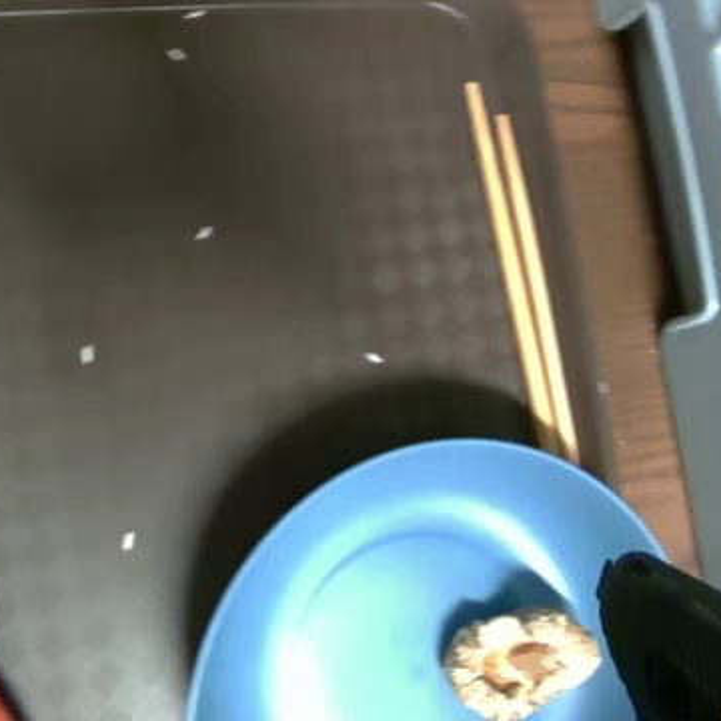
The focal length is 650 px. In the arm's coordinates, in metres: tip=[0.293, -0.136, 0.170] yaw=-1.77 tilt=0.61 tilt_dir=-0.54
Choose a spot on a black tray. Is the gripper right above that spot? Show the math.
Black tray: pixel (135, 373)
Spot straight below the gripper: (196, 490)
Gap right in the image ≈ -0.026 m
Gap up in the image ≈ 0.047 m
Image right, in the arm's axes = (cos(yaw), sin(yaw)) = (cos(-1.77), sin(-1.77)) = (-0.198, -0.980)
Image up, in the arm's axes = (-sin(yaw), cos(yaw)) = (0.980, -0.198)
Move = gap right × image right + gap up × image up = -0.026 × (-0.198, -0.980) + 0.047 × (0.980, -0.198) = (0.051, 0.016) m
New position = tip + move = (0.293, -0.136) + (0.051, 0.016) = (0.344, -0.120) m
Length of the move = √(0.051² + 0.016²) = 0.053 m
Lined up (within 0.02 m)? 0.053 ≥ 0.02, so no
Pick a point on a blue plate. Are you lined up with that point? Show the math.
Blue plate: pixel (463, 531)
Spot straight below the gripper: (196, 490)
Gap right in the image ≈ 0.114 m
Gap up in the image ≈ -0.019 m
Image right, in the arm's axes = (cos(yaw), sin(yaw)) = (cos(-1.77), sin(-1.77)) = (-0.198, -0.980)
Image up, in the arm's axes = (-sin(yaw), cos(yaw)) = (0.980, -0.198)
Move = gap right × image right + gap up × image up = 0.114 × (-0.198, -0.980) + (-0.019) × (0.980, -0.198) = (-0.041, -0.108) m
New position = tip + move = (0.293, -0.136) + (-0.041, -0.108) = (0.252, -0.244) m
Length of the move = √((-0.041)² + (-0.108)²) = 0.116 m
Lined up (within 0.02 m)? 0.116 ≥ 0.02, so no
